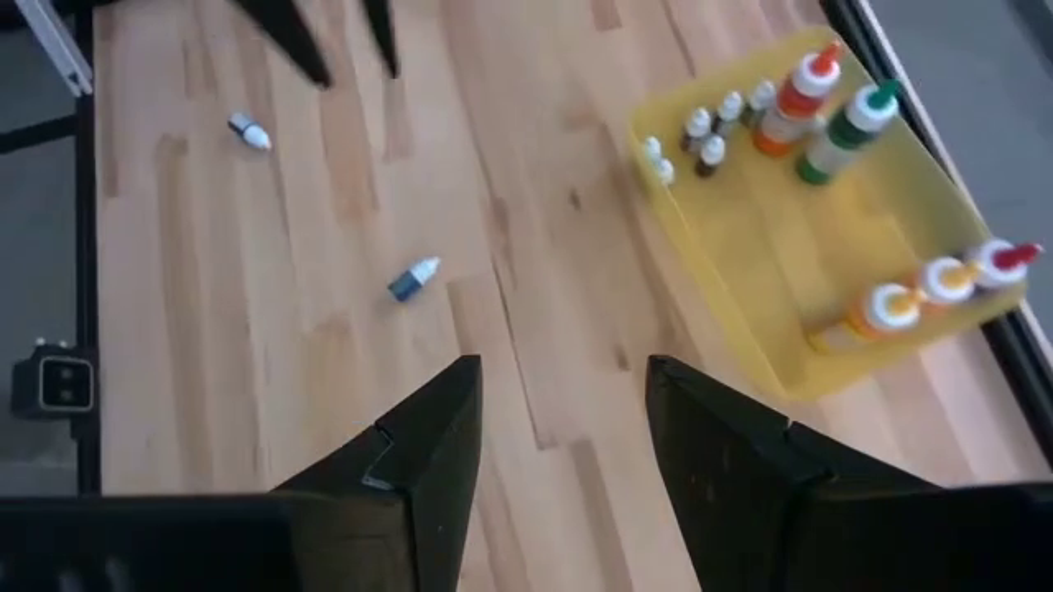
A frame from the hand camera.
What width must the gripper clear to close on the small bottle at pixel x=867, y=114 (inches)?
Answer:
1.2 in or so.
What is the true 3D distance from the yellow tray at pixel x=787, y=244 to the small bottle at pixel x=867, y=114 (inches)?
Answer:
About 4.5 in.
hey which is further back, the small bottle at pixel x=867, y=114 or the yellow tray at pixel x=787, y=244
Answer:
That would be the yellow tray.
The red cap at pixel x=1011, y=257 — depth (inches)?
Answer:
Maybe 12.9 in.
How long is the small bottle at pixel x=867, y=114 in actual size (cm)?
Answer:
10.3 cm, roughly.
